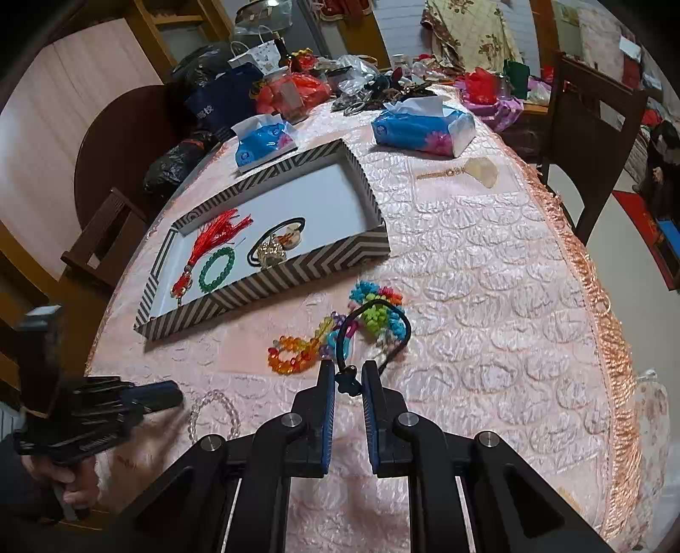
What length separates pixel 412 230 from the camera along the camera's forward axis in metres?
0.25

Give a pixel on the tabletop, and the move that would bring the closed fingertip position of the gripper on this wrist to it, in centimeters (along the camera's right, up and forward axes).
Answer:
(489, 340), offset (10.6, 0.9, 3.7)

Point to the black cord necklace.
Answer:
(374, 318)

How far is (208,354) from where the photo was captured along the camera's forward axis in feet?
0.80

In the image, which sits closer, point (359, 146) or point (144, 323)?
point (144, 323)

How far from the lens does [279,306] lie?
24.5cm

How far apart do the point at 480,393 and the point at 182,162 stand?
1141mm

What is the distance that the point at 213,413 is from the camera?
0.20 metres

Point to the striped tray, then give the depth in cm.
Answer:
(297, 272), 23.3 cm

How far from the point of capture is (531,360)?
0.482 ft

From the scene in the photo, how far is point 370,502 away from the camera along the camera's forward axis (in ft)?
0.44

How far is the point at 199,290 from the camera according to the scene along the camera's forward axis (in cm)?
30.4

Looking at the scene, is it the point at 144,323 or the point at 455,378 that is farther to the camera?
the point at 144,323

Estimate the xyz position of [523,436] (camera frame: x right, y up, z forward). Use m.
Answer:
(0.118, -0.087, 0.123)

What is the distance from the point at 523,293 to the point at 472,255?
0.06 m

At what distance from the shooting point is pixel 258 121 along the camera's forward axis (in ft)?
1.41

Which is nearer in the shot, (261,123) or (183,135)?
(261,123)

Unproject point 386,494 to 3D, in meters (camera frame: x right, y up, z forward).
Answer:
(0.028, -0.124, 0.133)

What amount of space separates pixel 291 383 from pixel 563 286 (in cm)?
24.2
